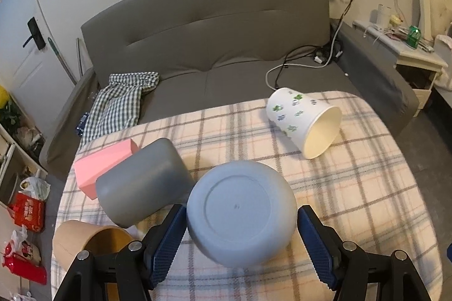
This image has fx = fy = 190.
the pale blue-grey cup near (241, 210) how wide
(Unit: metres)
0.063 m.

How far from the camera would you say the grey sofa near (217, 37) is? (Unit: metres)
0.682 m.

